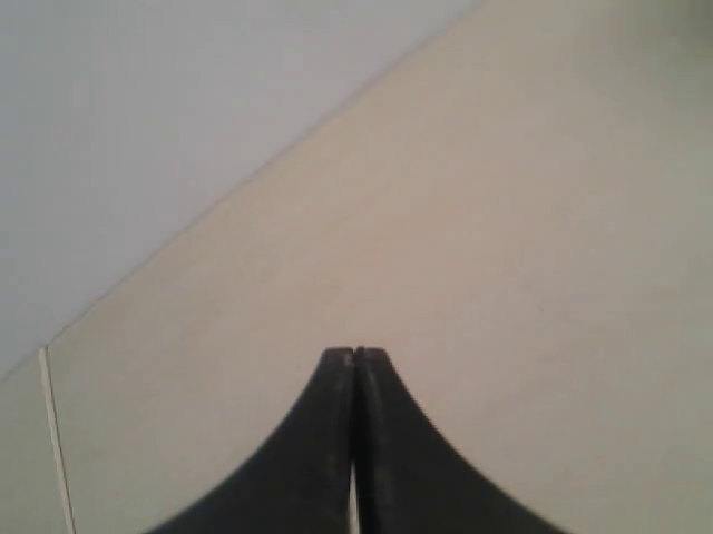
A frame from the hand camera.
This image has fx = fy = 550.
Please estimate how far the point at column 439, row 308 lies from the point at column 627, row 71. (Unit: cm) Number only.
19.8

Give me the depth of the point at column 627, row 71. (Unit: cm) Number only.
36.1

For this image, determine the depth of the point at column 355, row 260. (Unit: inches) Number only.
16.3

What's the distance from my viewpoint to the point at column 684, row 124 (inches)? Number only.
13.1

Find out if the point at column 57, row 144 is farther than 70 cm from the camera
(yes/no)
No.

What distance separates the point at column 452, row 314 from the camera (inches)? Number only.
14.3

